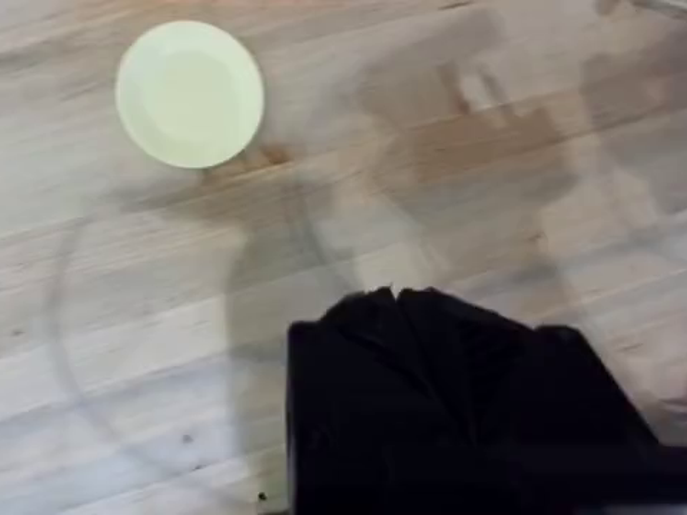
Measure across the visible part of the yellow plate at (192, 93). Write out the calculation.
True size ≈ 11.8 cm
Opposite edges: (115, 82), (263, 106)
Size in pixels = √((263 − 115)² + (106 − 82)²) = 150 px
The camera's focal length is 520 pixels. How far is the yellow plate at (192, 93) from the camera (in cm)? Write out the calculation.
Distance from the camera = focal length × true size ÷ size in pixels = 520 × 11.8 ÷ 150 = 40.9 cm
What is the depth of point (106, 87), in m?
0.412
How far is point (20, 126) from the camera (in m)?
0.406
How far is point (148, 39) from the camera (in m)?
0.407
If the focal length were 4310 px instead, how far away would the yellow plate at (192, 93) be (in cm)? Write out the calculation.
Distance from the camera = focal length × true size ÷ size in pixels = 4310 × 11.8 ÷ 150 = 339.1 cm
